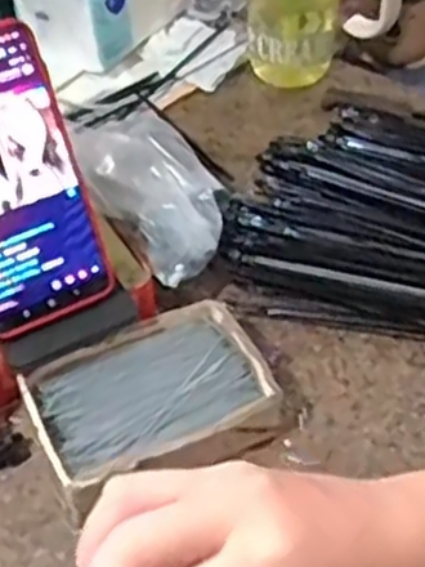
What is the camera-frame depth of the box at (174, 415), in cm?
50.2
